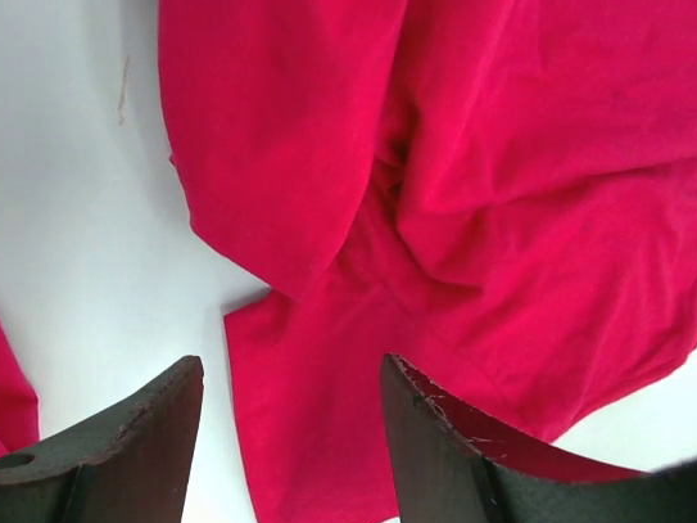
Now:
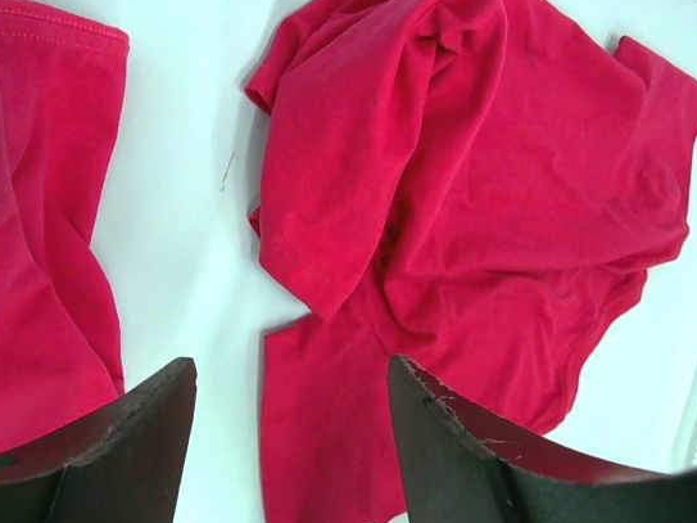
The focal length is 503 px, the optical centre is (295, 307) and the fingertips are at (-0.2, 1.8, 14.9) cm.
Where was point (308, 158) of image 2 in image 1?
[218, 63]
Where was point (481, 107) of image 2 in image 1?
out of view
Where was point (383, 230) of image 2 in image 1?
[374, 155]
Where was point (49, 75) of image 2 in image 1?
out of view
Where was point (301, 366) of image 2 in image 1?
[282, 349]
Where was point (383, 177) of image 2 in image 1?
[349, 78]
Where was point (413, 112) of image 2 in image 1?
out of view
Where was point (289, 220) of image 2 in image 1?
[212, 167]
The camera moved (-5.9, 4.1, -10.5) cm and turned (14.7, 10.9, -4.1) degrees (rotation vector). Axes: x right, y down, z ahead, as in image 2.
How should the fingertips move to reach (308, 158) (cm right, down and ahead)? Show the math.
Same point in image 1: (218, 63)
Lens distortion: small
Without the rotation = (218, 63) rotated by (-14.7, -10.9, 4.1) degrees = (140, 193)
Disparity in x = 140 - 308 = -168 px
Pixels from centre = 140 - 295 = -155 px
Depth = (focal length * move right - pixels from centre * move ahead) / disparity = (503 * (-5.9) - (-155) * (-10.5)) / (-168) = (-2967.7 - 1627.5) / (-168) = -4595.2 / (-168) = 27.4 cm
Right of the camera = (x - centre x) * depth / focal length = (308 - 295) * 27.4 / 503 = 0.7 cm
Down from the camera = (y - centre y) * depth / focal length = (158 - 307) * 27.4 / 503 = -8.1 cm
From the fingertips = (right, down, depth) - fingertips = (0.7, -8.1, 27.4) - (-0.2, 1.8, 14.9) = (0.9, -9.9, 12.5) cm
If I closed now, would that point be between the fingertips? no
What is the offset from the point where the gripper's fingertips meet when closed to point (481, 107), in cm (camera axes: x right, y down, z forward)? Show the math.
Same point in image 1: out of view, so can't triangulate
Estimated depth ≈ 27.4 cm
Right of the camera = (x - centre x) * depth / focal length = (481 - 295) * 27.4 / 503 = 10.1 cm
Down from the camera = (y - centre y) * depth / focal length = (107 - 307) * 27.4 / 503 = -10.9 cm
From the fingertips = (right, down, depth) - fingertips = (10.1, -10.9, 27.4) - (-0.2, 1.8, 14.9) = (10.3, -12.7, 12.5) cm
If I closed now, would that point be between the fingertips? no
